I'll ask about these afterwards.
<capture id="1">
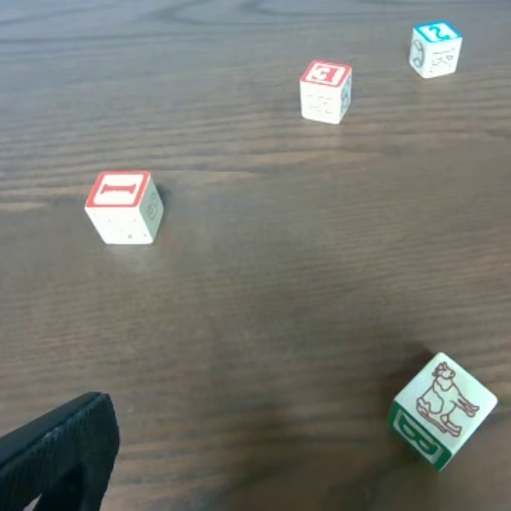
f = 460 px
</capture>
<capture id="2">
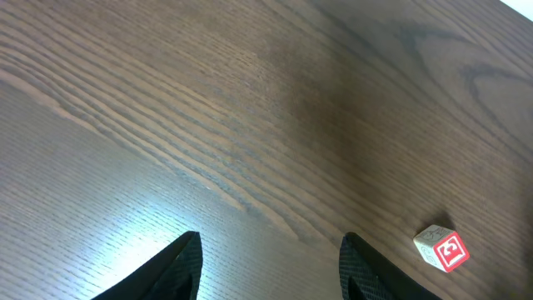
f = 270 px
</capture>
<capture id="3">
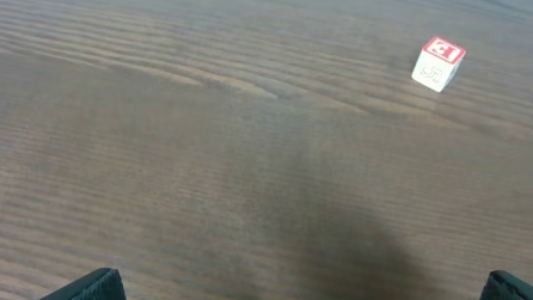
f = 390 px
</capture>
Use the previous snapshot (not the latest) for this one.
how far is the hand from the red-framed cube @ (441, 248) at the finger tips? The fingertips are 0.240 metres from the red-framed cube @ (441, 248).
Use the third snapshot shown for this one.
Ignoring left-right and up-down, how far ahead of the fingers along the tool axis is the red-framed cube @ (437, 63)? Something like 0.253 metres.
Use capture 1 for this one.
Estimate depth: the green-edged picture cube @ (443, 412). Around 0.178 metres.
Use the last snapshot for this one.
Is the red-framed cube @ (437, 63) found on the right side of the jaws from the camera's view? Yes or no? Yes
